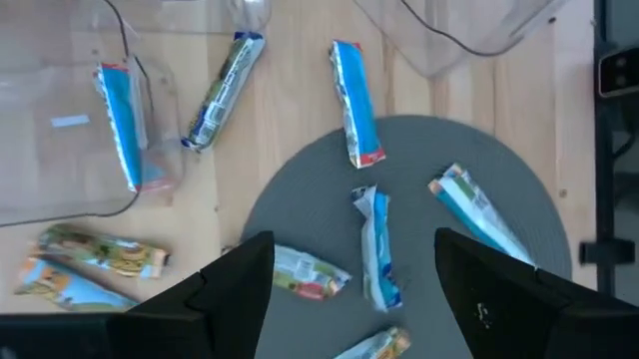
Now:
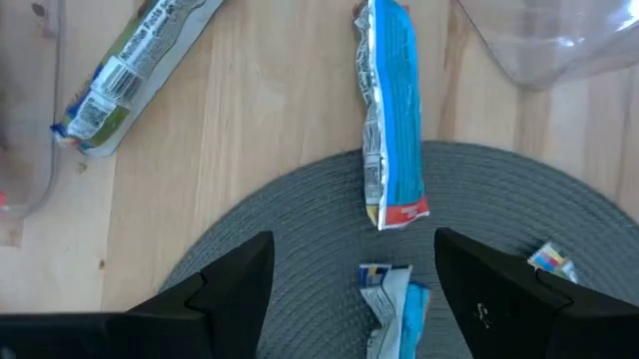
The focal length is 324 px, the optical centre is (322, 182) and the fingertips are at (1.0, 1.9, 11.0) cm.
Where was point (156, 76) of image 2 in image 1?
[229, 105]
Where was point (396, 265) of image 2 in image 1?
[369, 185]
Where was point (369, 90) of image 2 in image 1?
[342, 95]
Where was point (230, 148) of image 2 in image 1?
[272, 137]
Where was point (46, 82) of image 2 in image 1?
[172, 117]
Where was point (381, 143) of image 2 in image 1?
[352, 123]
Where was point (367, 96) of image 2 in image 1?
[341, 98]
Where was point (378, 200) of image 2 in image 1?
[355, 153]
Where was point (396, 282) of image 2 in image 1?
[370, 193]
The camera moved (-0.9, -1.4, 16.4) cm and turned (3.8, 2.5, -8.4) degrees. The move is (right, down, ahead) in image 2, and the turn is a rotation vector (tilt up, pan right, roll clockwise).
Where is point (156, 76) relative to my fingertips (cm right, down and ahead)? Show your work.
Same point in image 1: (229, 105)
Lens distortion: small
With the camera's turn undone = (229, 105) rotated by (-3.8, -2.5, 8.4) degrees = (226, 113)
Shift in x = 226 - 156 = 70 px
Pixels from centre = 226 - 322 = -96 px
Depth = (focal length * move right - pixels from centre * move ahead) / shift = (324 * (-0.9) - (-96) * 16.4) / 70 = (-291.6 - (-1574.4)) / 70 = 1282.8 / 70 = 18.3 cm
Right of the camera: about -9.5 cm
Down from the camera: about -6.1 cm
Offset = (right, down, depth) - fingertips = (-9.5, -6.1, 18.3) - (1.0, 1.9, 11.0) = (-10.5, -8.0, 7.3) cm
Between the fingers? no
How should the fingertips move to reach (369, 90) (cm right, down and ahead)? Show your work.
Same point in image 1: (342, 95)
Lens distortion: small
With the camera's turn undone = (342, 95) rotated by (-3.8, -2.5, 8.4) degrees = (338, 121)
Shift in x = 338 - 369 = -31 px
Pixels from centre = 338 - 322 = 16 px
Depth = (focal length * move right - pixels from centre * move ahead) / shift = (324 * (-0.9) - 16 * 16.4) / (-31) = (-291.6 - 262.4) / (-31) = -554 / (-31) = 17.9 cm
Right of the camera = (x - centre x) * depth / focal length = (369 - 322) * 17.9 / 324 = 2.6 cm
Down from the camera = (y - centre y) * depth / focal length = (90 - 182) * 17.9 / 324 = -5.1 cm
Offset = (right, down, depth) - fingertips = (2.6, -5.1, 17.9) - (1.0, 1.9, 11.0) = (1.6, -7.0, 6.9) cm
Between the fingers? no
